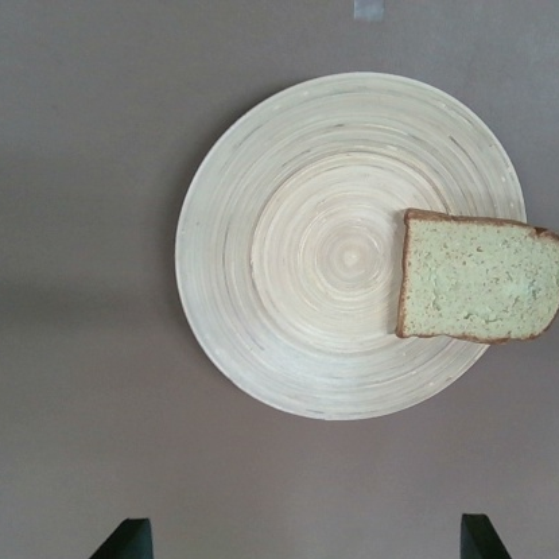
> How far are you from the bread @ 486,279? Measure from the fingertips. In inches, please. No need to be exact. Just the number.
13
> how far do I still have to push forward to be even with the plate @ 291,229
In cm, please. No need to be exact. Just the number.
30
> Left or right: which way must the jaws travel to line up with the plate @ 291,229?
left
